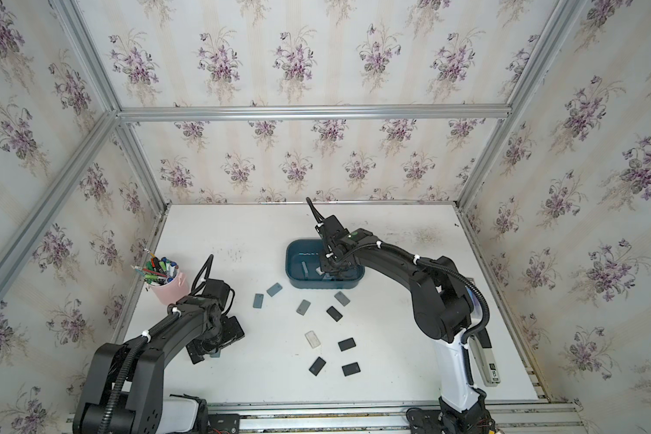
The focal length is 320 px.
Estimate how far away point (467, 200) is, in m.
1.219
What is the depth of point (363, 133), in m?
1.064
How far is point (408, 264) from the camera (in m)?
0.598
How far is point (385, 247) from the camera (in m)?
0.664
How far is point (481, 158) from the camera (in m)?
1.097
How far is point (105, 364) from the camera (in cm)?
43.4
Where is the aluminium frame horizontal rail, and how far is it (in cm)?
(267, 112), 97.1 cm
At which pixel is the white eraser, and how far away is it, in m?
(314, 342), 0.872 m
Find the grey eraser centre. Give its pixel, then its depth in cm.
(304, 305), 94.9 cm
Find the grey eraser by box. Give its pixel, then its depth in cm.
(344, 301), 96.2 cm
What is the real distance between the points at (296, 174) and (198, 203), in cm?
40.6
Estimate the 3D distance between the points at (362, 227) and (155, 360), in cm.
85.5
